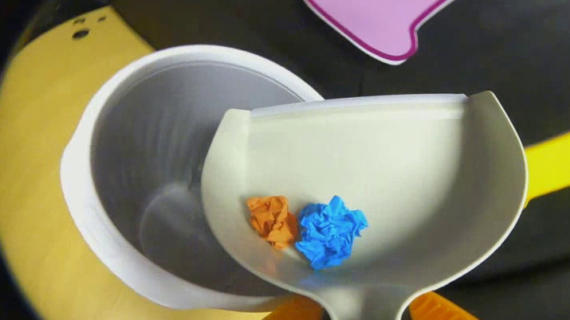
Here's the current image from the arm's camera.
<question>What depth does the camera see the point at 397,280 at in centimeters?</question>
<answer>~11.4 centimetres.</answer>
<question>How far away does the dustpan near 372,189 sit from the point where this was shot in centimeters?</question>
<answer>~16.1 centimetres.</answer>
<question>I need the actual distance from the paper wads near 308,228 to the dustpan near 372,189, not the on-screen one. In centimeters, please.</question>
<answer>~5.2 centimetres.</answer>
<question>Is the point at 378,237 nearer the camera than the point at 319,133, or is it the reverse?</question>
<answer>The point at 378,237.</answer>
